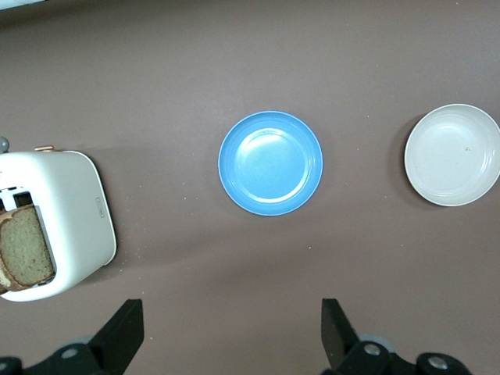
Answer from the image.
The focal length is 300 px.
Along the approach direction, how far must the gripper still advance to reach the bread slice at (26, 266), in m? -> approx. 0.243 m
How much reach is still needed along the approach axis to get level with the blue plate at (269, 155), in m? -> approx. 0.432 m
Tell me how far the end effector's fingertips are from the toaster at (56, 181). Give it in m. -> approx. 0.411 m
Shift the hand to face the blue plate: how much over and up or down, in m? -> 0.043 m right, 0.092 m up
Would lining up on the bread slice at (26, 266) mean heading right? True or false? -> false
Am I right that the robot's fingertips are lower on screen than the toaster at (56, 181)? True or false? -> true
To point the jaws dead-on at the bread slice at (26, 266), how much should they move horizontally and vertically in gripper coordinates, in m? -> 0.300 m left, 0.063 m down
